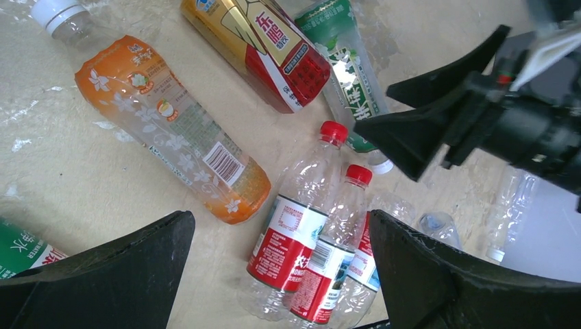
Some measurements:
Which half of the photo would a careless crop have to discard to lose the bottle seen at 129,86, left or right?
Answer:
left
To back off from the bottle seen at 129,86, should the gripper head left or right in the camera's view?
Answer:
right
